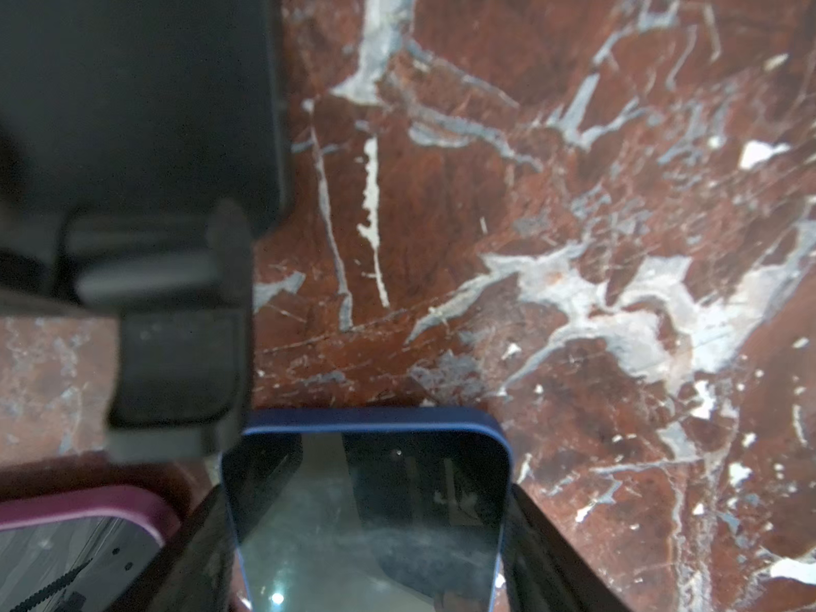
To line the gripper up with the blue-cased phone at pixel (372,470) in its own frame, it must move 1.8 centimetres up.
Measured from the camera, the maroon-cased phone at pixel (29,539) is 8.6 centimetres away.
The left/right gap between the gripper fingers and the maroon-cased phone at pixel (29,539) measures 8.6 centimetres left.
